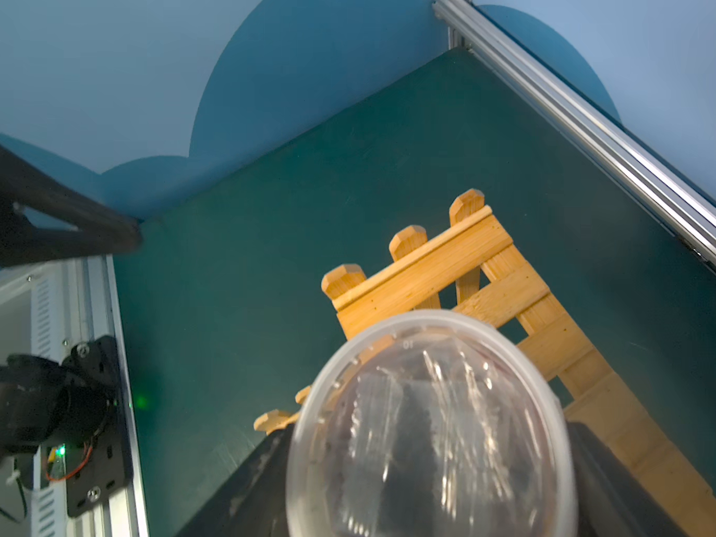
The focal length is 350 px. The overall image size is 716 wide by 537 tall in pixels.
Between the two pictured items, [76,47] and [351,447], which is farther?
[76,47]

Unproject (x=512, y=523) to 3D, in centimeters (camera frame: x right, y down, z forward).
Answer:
(3.7, 5.5, 8.0)

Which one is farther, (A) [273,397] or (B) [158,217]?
(B) [158,217]

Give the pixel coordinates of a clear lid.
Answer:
[428,445]

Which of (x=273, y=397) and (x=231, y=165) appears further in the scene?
(x=231, y=165)

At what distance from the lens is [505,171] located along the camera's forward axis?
51.1cm

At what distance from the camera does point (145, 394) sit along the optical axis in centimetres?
53.6

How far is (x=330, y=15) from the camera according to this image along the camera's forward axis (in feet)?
1.824

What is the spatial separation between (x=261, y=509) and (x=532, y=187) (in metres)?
0.518

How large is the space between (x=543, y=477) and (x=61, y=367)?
21.91 inches

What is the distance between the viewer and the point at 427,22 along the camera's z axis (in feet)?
1.996

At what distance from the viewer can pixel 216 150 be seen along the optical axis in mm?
672

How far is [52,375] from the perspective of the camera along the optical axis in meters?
0.462

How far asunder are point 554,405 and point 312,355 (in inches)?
16.62

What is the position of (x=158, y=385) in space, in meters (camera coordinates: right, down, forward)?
(-0.262, 0.145, 0.537)

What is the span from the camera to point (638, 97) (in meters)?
0.373

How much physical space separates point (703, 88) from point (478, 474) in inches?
17.71

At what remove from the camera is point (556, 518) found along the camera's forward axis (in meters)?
0.076
